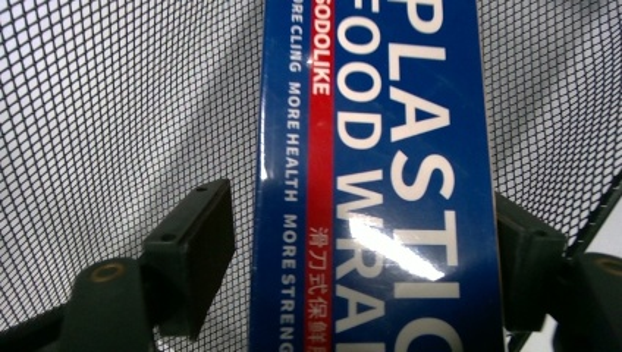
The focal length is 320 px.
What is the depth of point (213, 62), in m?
0.178
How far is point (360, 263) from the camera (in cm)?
7.3
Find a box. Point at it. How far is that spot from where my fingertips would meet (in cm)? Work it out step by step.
Where the fingertips would meet: pixel (335, 200), depth: about 11.2 cm
Box: pixel (376, 261), depth: about 7.2 cm
Ahead = object depth - fingertip depth = 7.2 - 11.2 = -4.0 cm
Right of the fingertips: about 0.6 cm
Down from the fingertips: about 1.1 cm
Distance = sqrt(ahead^2 + right^2 + down^2) = sqrt((-4.0)^2 + 0.6^2 + 1.1^2) = 4.2 cm
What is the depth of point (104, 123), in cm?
18.7
